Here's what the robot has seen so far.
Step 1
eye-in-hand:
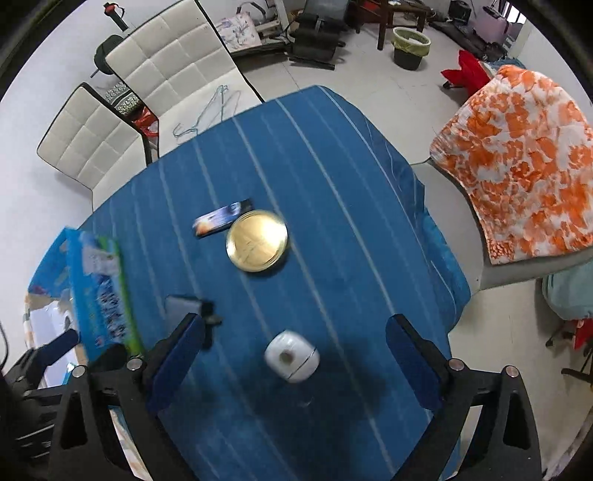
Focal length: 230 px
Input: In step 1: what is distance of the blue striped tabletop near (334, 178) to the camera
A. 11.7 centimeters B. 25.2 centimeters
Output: B
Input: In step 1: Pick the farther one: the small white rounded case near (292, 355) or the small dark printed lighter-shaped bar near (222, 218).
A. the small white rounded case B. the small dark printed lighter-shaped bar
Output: B
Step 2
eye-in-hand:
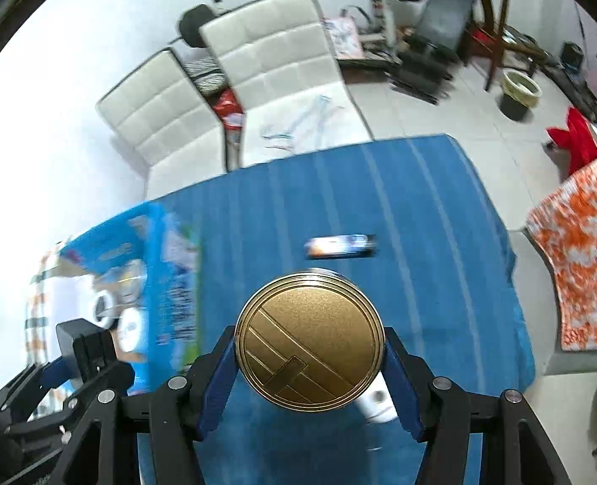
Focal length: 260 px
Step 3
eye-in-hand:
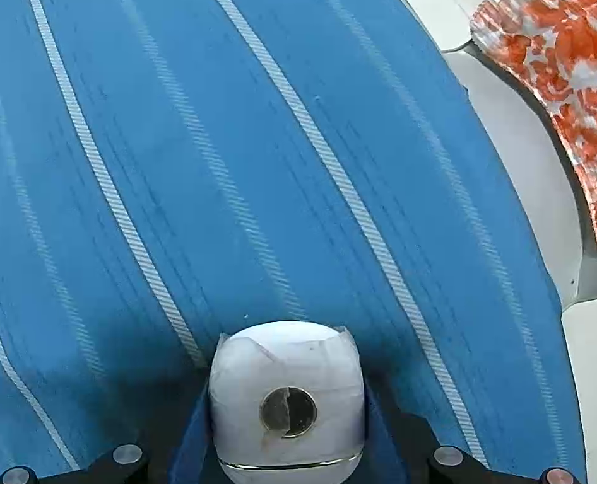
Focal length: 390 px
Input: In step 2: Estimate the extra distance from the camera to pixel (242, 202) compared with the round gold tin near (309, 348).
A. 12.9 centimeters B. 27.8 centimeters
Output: B
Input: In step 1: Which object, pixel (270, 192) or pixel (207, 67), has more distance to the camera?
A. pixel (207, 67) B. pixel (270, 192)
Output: A
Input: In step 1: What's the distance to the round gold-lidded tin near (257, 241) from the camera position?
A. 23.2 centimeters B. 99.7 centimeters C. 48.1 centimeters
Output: A
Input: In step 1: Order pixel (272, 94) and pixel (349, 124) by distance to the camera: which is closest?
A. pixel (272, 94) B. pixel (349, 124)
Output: B
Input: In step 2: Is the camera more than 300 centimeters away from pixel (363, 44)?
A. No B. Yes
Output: A
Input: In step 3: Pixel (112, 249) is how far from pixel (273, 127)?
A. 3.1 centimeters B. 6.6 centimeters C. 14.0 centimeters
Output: B
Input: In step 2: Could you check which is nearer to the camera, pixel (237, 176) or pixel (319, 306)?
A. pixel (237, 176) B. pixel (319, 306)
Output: B
